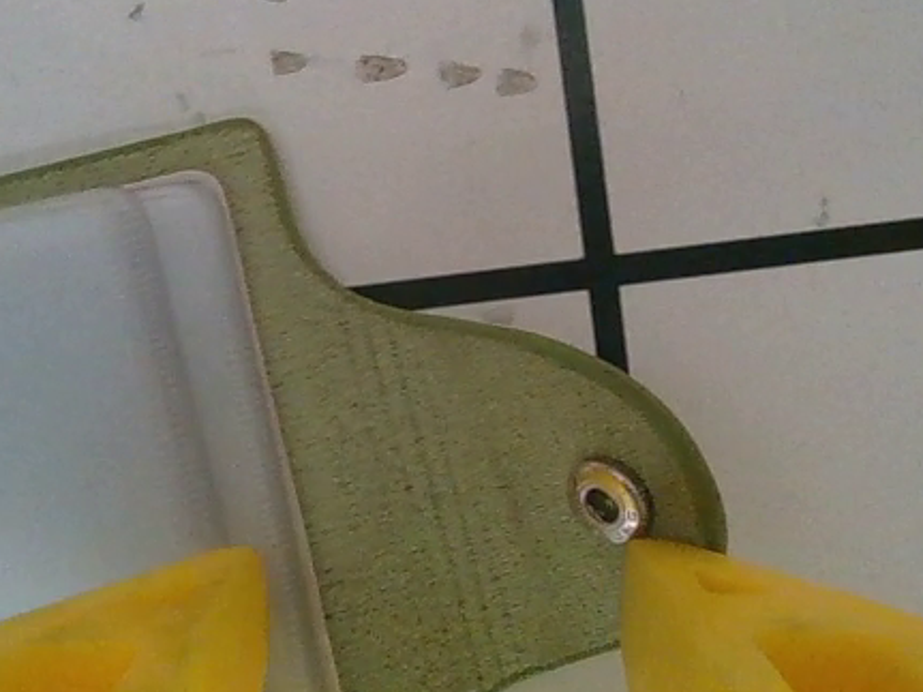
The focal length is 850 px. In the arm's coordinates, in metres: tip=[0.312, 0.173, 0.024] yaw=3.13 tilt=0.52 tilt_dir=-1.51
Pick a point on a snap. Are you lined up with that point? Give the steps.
Snap: pixel (607, 500)
Going straight down, the gripper lands at: (445, 561)
Gap right in the image ~ 0.020 m
Gap up in the image ~ 0.007 m
Image right, in the arm's axes = (cos(yaw), sin(yaw)) = (cos(3.13), sin(3.13)) = (-1.000, 0.012)
Image up, in the arm's axes = (-sin(yaw), cos(yaw)) = (-0.012, -1.000)
Move = gap right * image right + gap up * image up = 0.020 * (-1.000, 0.012) + 0.007 * (-0.012, -1.000) = (-0.020, -0.007) m
New position = tip + move = (0.312, 0.173) + (-0.020, -0.007) = (0.292, 0.166) m
Distance to move = sqrt((-0.020)**2 + (-0.007)**2) = 0.021 m
Lined up (within 0.02 m)? 0.021 >= 0.02, so no
